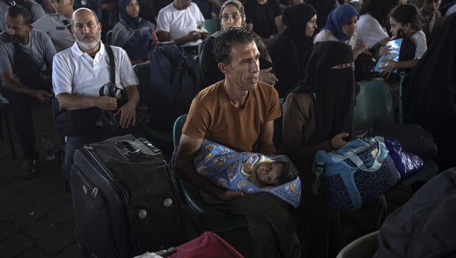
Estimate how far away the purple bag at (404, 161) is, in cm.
227.7
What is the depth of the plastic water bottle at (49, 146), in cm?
377.9
